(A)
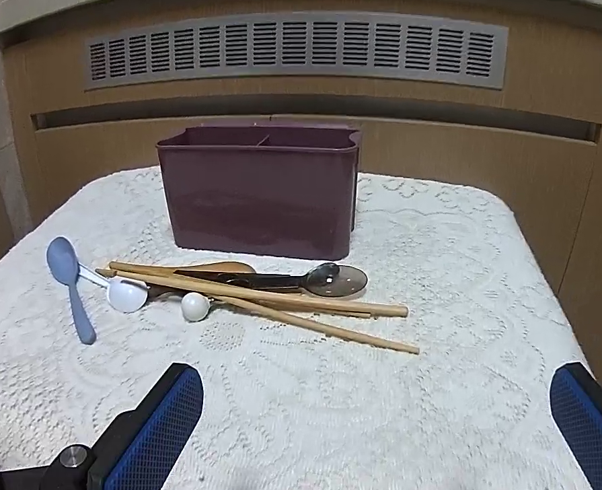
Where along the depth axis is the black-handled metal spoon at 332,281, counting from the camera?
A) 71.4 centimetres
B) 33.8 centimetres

B

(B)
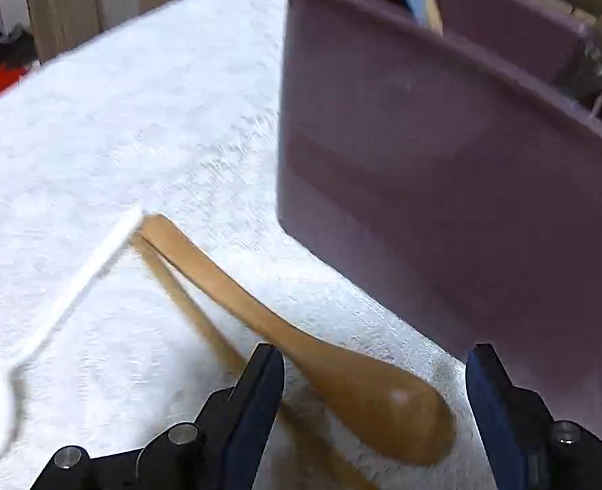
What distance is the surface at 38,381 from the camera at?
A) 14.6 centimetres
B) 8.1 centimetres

A

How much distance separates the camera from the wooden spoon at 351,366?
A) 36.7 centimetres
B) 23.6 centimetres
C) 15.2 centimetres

C

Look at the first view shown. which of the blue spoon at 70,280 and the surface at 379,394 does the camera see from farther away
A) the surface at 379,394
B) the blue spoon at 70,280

B

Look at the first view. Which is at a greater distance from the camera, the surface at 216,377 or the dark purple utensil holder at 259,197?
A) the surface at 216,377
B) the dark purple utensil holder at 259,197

B

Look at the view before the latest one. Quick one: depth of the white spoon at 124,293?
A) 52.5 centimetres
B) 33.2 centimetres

B

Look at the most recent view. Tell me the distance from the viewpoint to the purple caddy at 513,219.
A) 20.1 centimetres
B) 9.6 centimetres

B

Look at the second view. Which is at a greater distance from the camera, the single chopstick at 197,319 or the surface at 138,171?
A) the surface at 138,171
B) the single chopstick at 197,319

A

